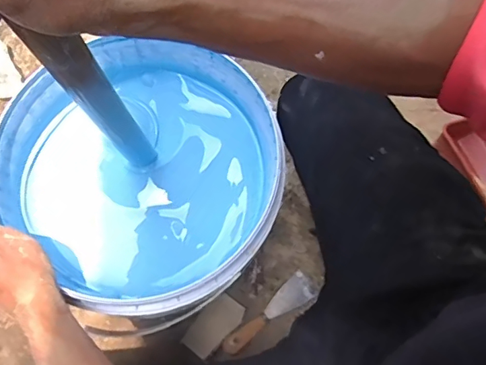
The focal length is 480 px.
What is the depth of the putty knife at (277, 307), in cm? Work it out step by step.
Opposite edges: (230, 356), (310, 280)
Actual span parallel to the image plane ≈ 17.8 cm
Span in pixels = √((310 − 230)² + (356 − 280)²) = 110 px
Depth = focal length × actual span ÷ span in pixels = 480 × 17.8 ÷ 110 = 77.7 cm
